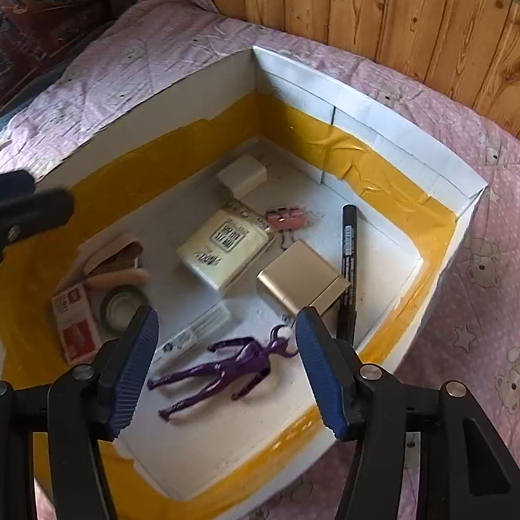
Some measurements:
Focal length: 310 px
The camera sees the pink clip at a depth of 28.0 cm.
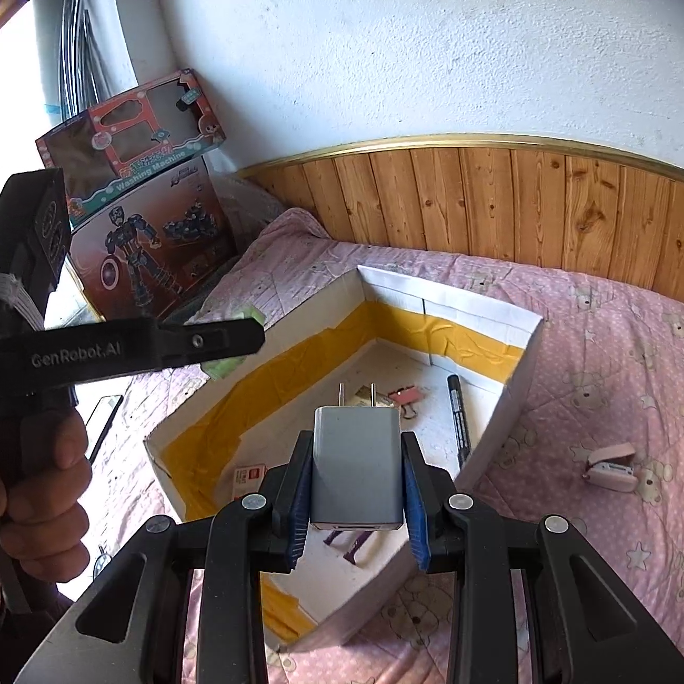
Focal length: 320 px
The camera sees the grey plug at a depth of 10.1 cm.
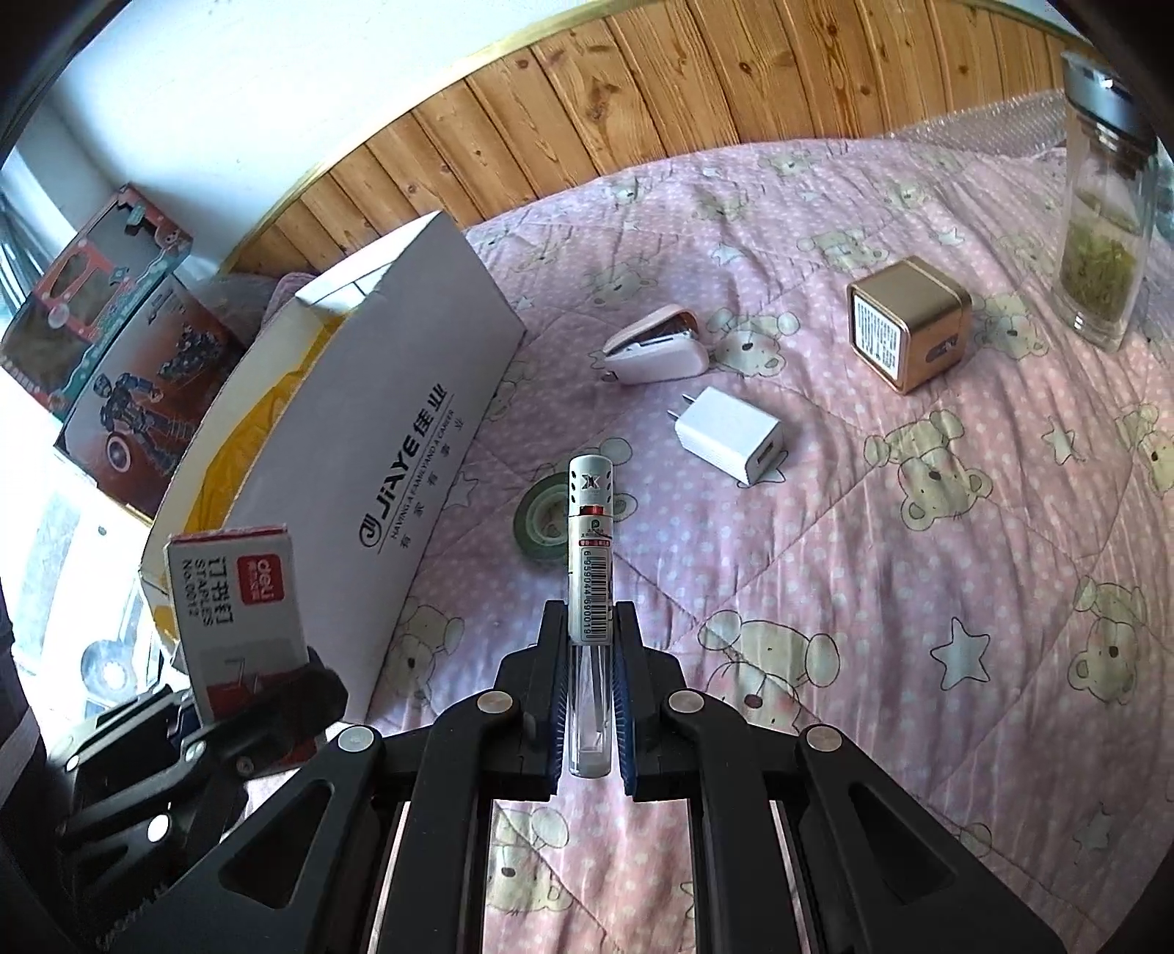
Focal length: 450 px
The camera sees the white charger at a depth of 19.1 cm.
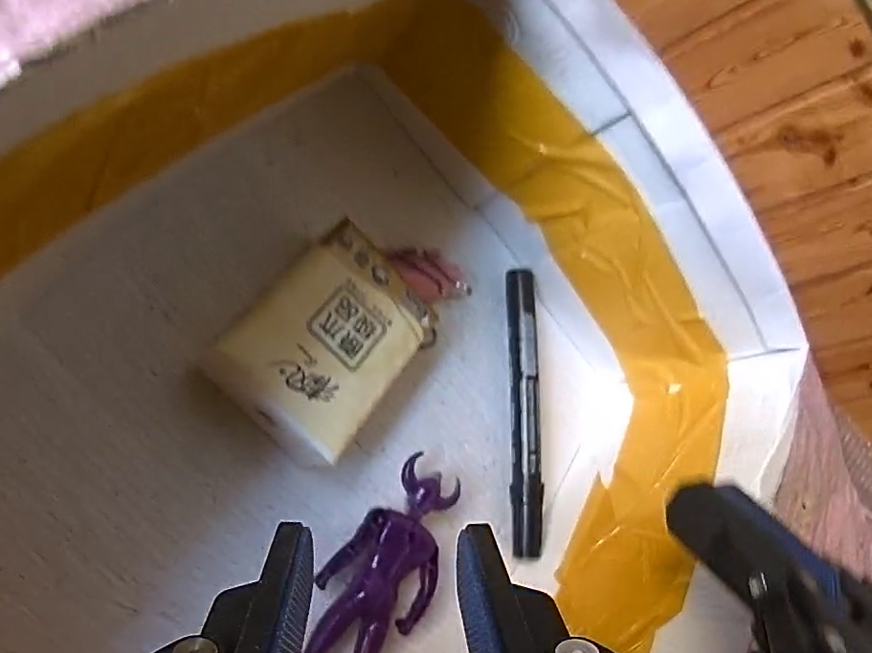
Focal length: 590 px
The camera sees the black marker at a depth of 26.0 cm.
